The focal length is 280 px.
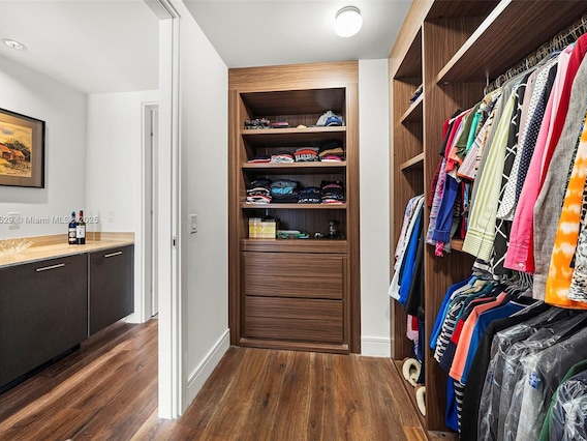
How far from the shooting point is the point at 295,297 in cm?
229

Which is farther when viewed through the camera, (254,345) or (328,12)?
(254,345)

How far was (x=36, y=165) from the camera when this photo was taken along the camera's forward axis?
252 cm

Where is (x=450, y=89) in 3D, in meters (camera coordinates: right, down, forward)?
(0.78, -0.65, 1.39)

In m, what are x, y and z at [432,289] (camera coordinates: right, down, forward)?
(0.69, 0.34, 1.38)

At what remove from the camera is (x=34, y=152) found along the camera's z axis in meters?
2.50

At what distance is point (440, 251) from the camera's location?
4.23 ft

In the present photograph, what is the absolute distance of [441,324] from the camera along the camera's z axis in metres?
1.27

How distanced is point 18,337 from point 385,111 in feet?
9.68

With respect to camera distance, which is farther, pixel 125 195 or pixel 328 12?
pixel 125 195

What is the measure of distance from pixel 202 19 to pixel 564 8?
5.78ft

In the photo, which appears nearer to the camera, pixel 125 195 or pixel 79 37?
pixel 79 37

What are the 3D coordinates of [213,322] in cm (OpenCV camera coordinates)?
(-58, 74, 204)

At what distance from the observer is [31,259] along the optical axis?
1867 millimetres

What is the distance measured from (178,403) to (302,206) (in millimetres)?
1532

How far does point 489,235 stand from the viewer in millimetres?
898

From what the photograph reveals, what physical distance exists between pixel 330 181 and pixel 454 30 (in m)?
1.40

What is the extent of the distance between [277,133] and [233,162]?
1.43 feet

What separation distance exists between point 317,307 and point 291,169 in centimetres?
122

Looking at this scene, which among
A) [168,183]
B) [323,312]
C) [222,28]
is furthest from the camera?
[323,312]

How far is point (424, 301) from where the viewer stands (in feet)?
4.94

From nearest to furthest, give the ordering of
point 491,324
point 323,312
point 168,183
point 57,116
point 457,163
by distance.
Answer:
1. point 491,324
2. point 457,163
3. point 168,183
4. point 323,312
5. point 57,116

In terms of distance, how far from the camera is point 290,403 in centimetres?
165
